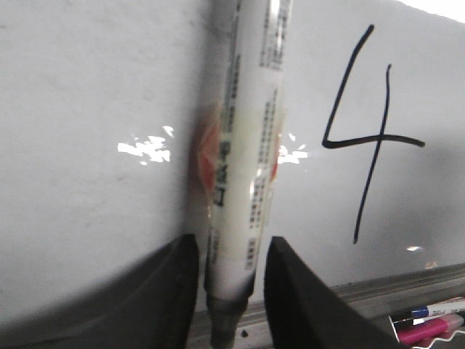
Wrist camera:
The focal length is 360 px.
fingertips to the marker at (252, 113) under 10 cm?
Yep.
